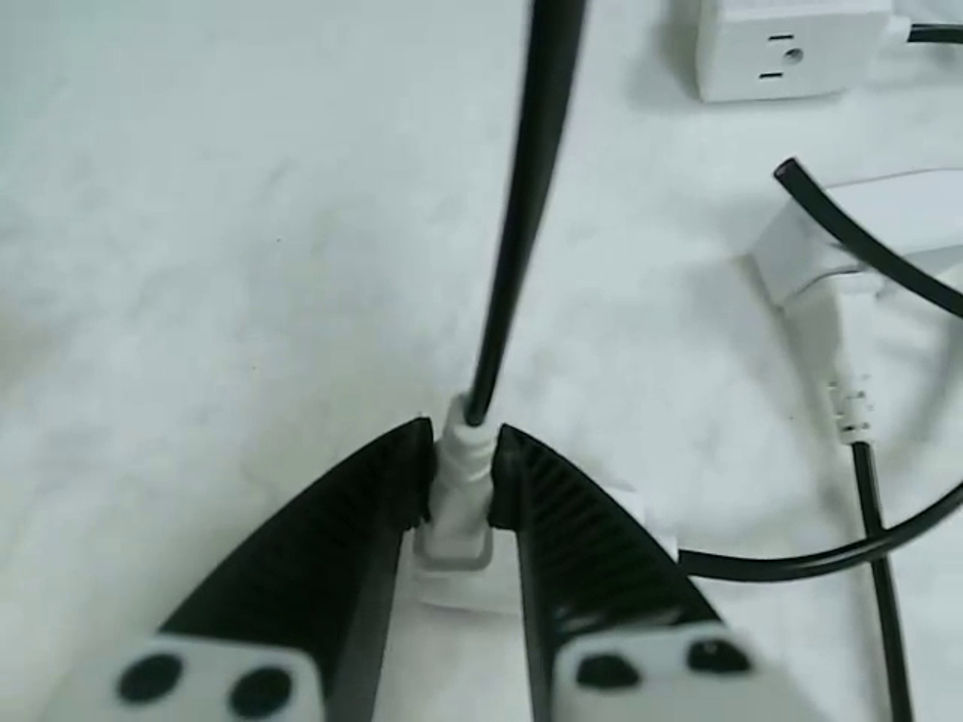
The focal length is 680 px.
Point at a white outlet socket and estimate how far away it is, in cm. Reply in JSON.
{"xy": [786, 45], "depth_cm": 20.1}
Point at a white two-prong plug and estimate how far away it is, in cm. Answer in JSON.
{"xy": [455, 504], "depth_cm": 12.8}
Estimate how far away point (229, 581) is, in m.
0.090
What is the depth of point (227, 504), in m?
0.178
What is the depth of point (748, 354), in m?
0.183
